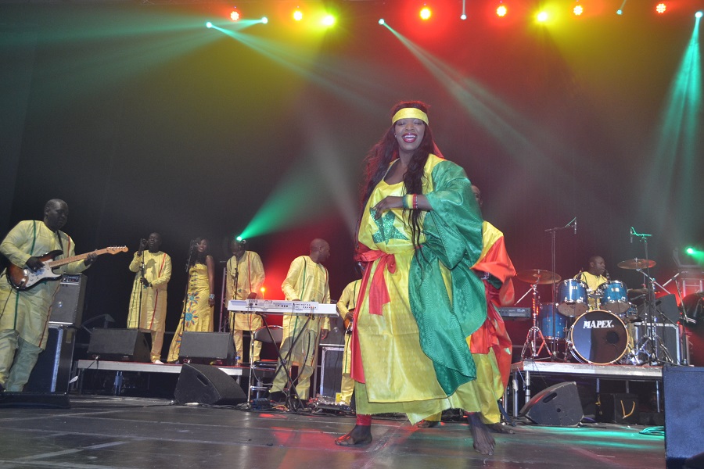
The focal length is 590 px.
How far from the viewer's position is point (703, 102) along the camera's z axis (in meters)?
10.3

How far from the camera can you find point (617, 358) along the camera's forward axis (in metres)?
7.36

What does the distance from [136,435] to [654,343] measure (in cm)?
683

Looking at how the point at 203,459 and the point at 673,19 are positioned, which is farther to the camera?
the point at 673,19

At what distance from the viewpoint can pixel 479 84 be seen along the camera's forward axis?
34.2 ft

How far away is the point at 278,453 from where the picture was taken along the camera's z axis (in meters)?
2.52

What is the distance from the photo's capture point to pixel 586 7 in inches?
370

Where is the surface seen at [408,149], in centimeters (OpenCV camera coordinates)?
(31, -47, 327)

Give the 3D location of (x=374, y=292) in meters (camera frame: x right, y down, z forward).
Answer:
(0.12, 0.30, 3.04)

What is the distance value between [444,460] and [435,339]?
0.54 metres

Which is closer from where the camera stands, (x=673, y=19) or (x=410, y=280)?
(x=410, y=280)

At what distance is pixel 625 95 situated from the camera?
33.7ft

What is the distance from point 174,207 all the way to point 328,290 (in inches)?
165

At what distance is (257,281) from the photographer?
29.7 ft

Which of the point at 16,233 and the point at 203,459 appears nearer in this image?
the point at 203,459

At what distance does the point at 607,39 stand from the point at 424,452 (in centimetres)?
902

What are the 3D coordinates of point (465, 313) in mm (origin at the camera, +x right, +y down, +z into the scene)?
(579, 404, 3000)

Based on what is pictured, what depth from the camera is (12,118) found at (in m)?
9.20

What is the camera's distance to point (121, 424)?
3.49 metres

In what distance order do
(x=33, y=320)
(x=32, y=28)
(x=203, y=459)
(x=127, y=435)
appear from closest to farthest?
(x=203, y=459) → (x=127, y=435) → (x=33, y=320) → (x=32, y=28)

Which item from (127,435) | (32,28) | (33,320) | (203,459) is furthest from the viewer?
(32,28)

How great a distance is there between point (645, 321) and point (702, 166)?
161 inches

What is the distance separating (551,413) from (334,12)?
717 cm
